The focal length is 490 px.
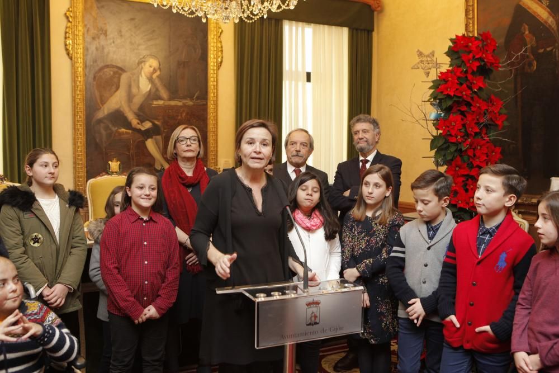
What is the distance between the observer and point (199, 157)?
3301mm

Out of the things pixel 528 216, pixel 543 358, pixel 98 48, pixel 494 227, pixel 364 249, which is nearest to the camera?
pixel 543 358

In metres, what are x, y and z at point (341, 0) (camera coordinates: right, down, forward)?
(0.95, -2.84, 7.41)

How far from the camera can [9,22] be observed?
5746 mm

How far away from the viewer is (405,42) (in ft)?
23.5

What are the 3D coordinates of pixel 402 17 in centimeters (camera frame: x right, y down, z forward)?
(182, -250, 718)

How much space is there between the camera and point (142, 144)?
21.2 feet

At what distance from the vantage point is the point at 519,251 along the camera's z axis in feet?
7.29

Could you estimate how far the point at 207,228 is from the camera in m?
2.06

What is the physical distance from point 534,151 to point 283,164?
308cm

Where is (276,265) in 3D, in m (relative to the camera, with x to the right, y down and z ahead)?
(-0.01, 0.34, 2.09)

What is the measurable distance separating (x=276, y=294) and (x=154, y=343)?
4.86 feet

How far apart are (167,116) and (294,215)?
4.17 meters

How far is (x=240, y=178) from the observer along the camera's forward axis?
2.11m

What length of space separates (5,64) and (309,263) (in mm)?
4904

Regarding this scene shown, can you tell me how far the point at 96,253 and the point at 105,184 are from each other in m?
2.20

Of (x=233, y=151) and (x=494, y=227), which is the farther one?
(x=233, y=151)

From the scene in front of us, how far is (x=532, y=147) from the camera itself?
5.22m

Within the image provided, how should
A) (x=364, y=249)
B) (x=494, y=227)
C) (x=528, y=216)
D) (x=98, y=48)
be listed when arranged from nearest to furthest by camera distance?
(x=494, y=227), (x=364, y=249), (x=528, y=216), (x=98, y=48)

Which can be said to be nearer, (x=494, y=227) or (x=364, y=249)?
(x=494, y=227)

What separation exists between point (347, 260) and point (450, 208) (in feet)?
2.47

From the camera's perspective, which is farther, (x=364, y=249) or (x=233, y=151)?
(x=233, y=151)

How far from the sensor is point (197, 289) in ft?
10.1
